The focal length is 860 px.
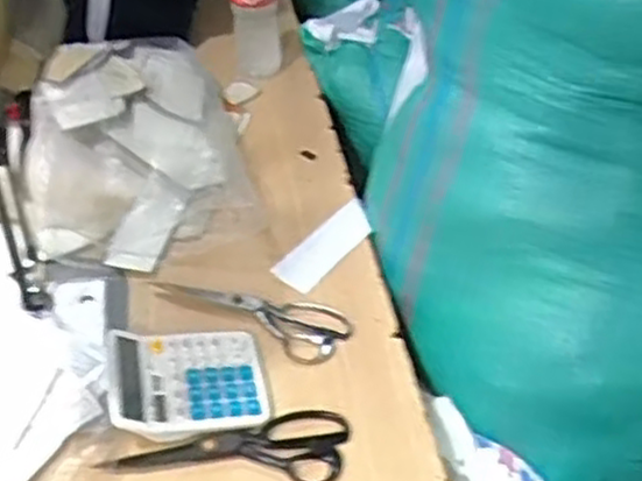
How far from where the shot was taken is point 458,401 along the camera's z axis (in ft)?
2.956

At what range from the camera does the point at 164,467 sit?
75.4cm

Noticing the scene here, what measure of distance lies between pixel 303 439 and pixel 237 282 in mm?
223

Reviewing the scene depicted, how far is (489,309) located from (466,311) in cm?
2.3

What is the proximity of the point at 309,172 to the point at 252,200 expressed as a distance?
0.129 m

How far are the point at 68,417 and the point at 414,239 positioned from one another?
15.17 inches

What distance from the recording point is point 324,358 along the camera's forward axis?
2.813 feet

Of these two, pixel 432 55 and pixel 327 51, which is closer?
pixel 432 55

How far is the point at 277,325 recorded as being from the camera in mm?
883

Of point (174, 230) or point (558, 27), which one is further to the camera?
point (174, 230)

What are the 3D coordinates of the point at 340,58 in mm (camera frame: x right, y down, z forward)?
(29, -268, 1267)

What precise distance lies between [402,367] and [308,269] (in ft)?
0.558

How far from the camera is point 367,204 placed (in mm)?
1012

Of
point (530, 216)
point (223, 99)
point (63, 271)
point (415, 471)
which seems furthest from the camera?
point (223, 99)

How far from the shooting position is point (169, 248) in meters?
0.977

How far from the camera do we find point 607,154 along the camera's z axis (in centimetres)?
81.5

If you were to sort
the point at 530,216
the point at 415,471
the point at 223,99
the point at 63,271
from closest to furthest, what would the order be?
the point at 415,471, the point at 530,216, the point at 63,271, the point at 223,99

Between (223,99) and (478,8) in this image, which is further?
(223,99)

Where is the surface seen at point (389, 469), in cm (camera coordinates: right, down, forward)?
(6.1, 20.3, 76.5)

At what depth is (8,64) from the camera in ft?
1.870

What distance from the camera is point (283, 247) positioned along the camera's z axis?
100.8cm

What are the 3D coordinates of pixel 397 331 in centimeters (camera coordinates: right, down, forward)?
(7.9, 9.4, 89.1)

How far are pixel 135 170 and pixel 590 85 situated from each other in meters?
0.538
